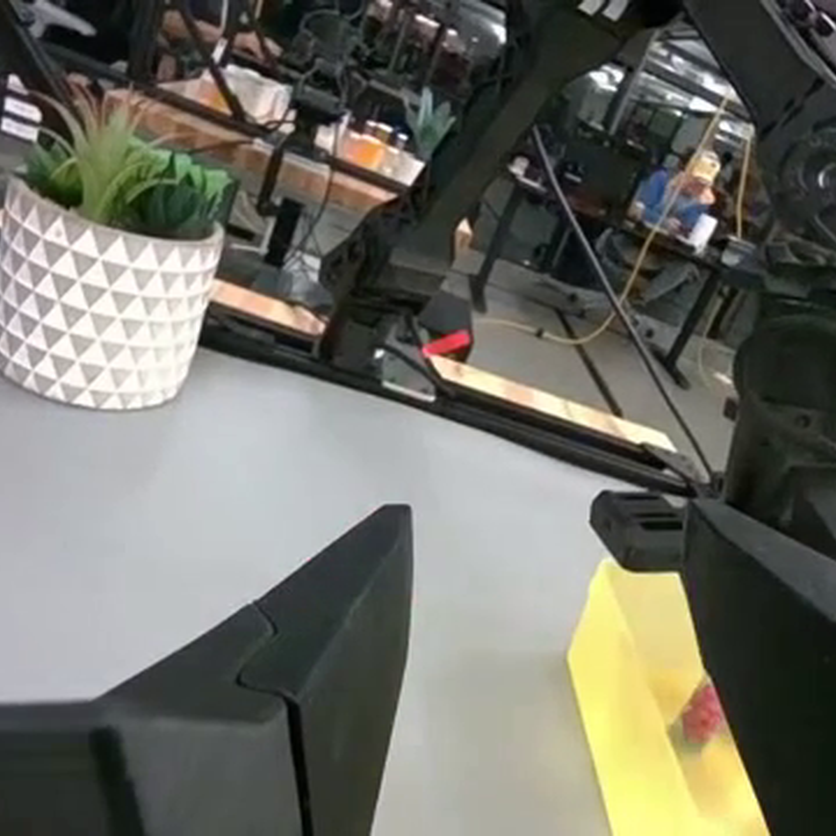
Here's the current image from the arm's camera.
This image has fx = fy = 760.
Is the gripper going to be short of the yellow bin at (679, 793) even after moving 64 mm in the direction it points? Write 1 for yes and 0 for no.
1

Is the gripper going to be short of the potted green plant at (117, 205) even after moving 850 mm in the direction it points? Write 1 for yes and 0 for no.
0

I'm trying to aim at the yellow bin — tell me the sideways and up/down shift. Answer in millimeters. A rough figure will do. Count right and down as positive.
(67, 200)

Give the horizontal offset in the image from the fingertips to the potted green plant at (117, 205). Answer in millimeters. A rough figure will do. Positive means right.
-240

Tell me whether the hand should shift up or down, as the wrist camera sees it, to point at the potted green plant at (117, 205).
up

